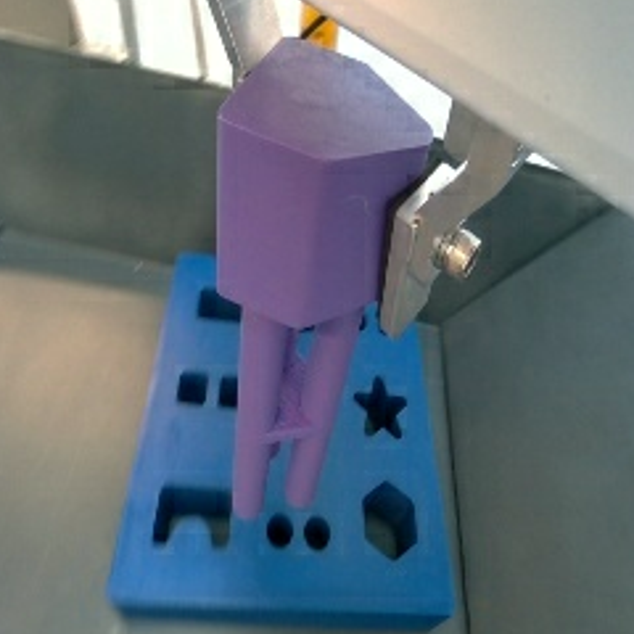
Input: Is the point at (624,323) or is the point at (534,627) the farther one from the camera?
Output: The point at (624,323).
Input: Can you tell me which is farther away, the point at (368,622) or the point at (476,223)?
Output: The point at (476,223).
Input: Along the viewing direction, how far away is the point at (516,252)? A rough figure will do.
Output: Around 42 cm.
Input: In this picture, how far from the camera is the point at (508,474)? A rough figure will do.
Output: Around 34 cm.
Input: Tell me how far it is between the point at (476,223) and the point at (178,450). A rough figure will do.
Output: Around 31 cm.
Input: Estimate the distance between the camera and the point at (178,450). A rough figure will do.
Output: Around 30 cm.
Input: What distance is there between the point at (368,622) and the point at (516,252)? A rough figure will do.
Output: Around 30 cm.
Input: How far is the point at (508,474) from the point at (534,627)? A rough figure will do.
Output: Around 9 cm.
